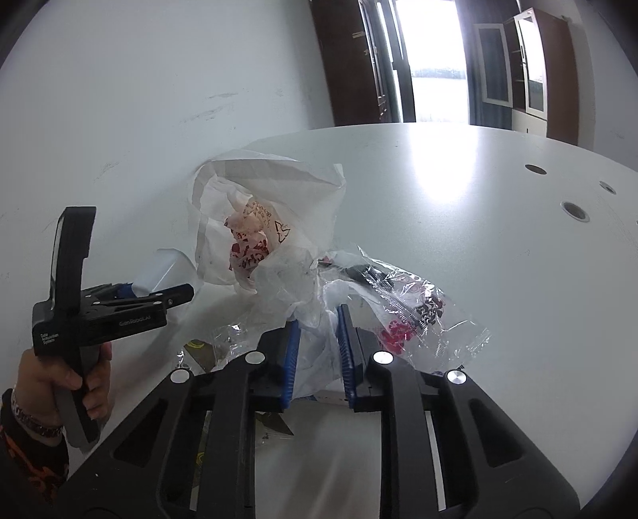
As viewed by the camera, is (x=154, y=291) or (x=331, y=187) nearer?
(x=331, y=187)

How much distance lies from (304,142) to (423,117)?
9.099ft

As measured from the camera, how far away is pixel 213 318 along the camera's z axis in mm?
227

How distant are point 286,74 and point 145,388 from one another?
1.734m

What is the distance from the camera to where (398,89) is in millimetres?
2467

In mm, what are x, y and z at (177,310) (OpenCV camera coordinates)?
(-146, 60, 223)

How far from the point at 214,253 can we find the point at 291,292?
0.430 ft

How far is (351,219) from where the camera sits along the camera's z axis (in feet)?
1.065

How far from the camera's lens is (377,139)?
668mm

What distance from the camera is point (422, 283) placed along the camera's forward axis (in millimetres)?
156

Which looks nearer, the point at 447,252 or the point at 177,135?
the point at 447,252

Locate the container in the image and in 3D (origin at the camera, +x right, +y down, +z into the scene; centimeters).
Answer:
(164, 272), at (-15.3, 1.9, 21.1)

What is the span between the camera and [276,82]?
1224 millimetres

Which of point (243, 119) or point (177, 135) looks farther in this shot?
point (243, 119)

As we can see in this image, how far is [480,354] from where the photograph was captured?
5.60 inches

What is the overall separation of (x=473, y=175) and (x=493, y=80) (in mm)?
2860

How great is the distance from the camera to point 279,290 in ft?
0.415

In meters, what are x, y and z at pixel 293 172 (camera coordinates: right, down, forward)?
(-0.012, -0.039, 0.115)
